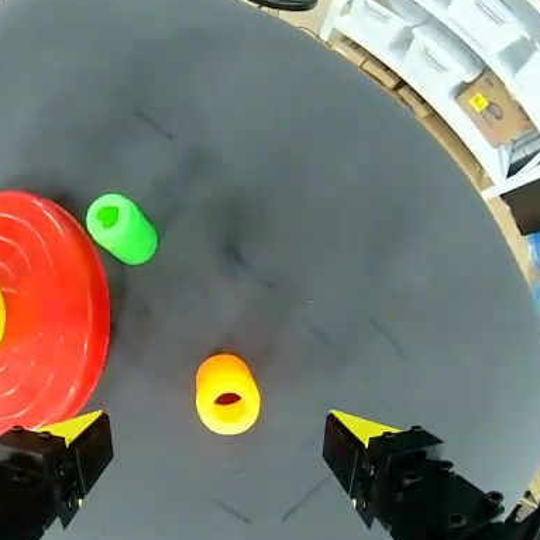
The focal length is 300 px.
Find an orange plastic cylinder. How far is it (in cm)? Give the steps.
Pixel: (227, 398)
Opposite edges: (196, 394), (258, 394)
Apparent span = 258 - 196 = 62 px
Real span ≈ 2.7 cm
Depth = focal length * real span / apparent span = 300 * 2.7 / 62 = 13.1 cm
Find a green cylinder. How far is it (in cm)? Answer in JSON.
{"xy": [119, 226], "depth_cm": 12.2}
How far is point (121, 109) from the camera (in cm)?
17.0
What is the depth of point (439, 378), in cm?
18.0
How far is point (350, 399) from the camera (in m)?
0.177
